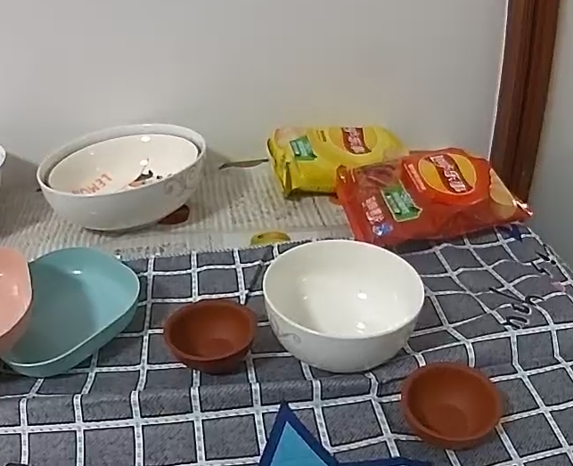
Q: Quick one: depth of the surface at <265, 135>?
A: 29.0 inches
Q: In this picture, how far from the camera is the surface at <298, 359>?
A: 16.8 inches
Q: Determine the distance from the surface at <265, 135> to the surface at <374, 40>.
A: 7.8 inches
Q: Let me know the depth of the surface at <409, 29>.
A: 27.5 inches
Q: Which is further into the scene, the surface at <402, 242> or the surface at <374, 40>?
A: The surface at <374, 40>
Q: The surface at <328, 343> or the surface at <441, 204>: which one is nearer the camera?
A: The surface at <328, 343>
